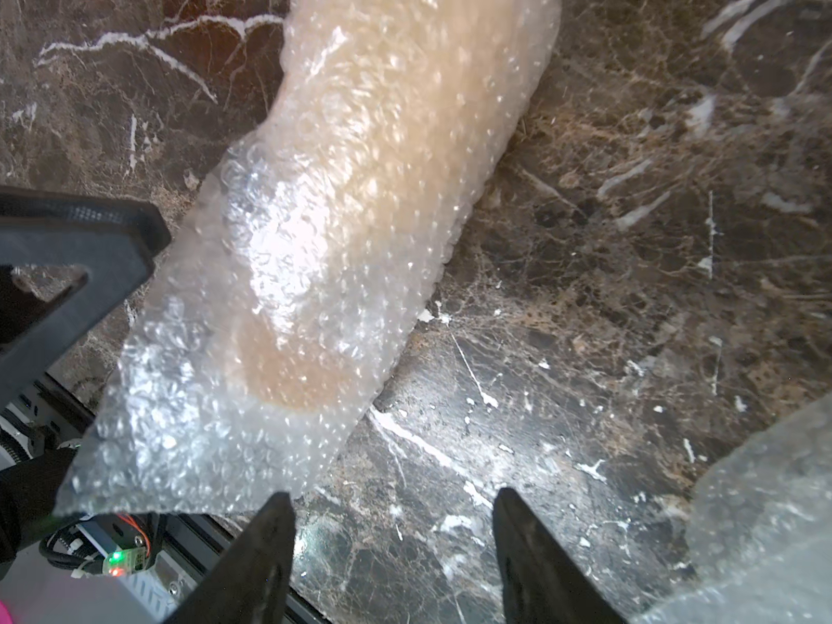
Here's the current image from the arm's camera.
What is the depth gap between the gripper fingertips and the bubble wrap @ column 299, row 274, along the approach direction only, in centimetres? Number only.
5.6
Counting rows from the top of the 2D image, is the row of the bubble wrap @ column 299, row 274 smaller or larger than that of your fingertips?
smaller
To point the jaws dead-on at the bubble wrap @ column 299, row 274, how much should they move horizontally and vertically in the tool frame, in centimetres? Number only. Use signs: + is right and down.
-3.5, -4.2
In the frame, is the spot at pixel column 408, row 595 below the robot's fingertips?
yes
